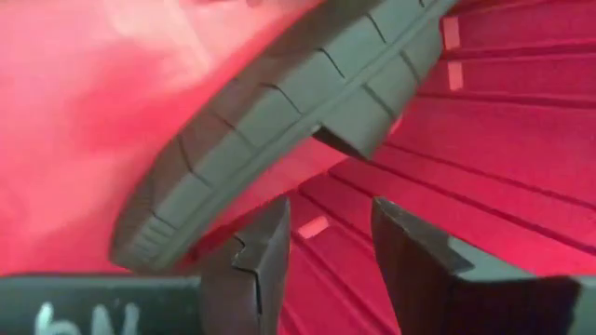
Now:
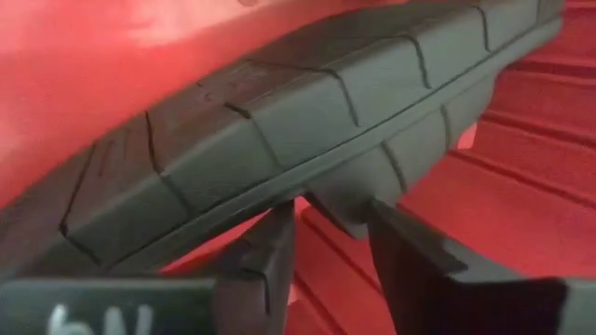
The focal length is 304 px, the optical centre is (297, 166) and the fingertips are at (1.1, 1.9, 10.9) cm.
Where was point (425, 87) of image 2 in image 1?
[384, 43]
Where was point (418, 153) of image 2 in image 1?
[392, 87]
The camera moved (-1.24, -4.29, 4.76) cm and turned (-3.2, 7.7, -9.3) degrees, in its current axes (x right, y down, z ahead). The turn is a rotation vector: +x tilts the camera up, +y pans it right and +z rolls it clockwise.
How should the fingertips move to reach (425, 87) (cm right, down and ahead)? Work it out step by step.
Match in image 1: (384, 43)
Lens distortion: small
Corrected for the turn = (384, 43) rotated by (3.2, -7.7, 9.3) degrees = (362, 40)
Disparity in x = 362 - 425 = -63 px
Pixels from centre = 362 - 297 = 65 px
Depth = (focal length * move right - pixels from centre * move ahead) / disparity = (304 * (-1.24) - 65 * 4.76) / (-63) = (-376.96 - 309.4) / (-63) = -686.36 / (-63) = 10.9 cm
Right of the camera = (x - centre x) * depth / focal length = (425 - 297) * 10.9 / 304 = 4.6 cm
Down from the camera = (y - centre y) * depth / focal length = (87 - 166) * 10.9 / 304 = -2.8 cm
From the fingertips = (right, down, depth) - fingertips = (4.6, -2.8, 10.9) - (1.1, 1.9, 10.9) = (3.5, -4.7, 0.0) cm
Would the fingertips close on that exact spot? no
